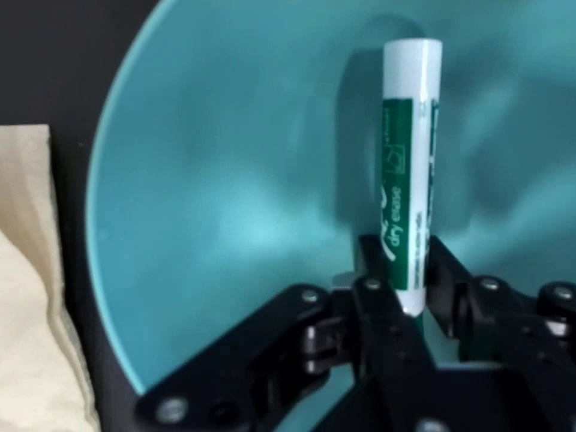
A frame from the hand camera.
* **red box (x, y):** Not in view
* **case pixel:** Not in frame
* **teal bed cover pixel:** No teal bed cover in view
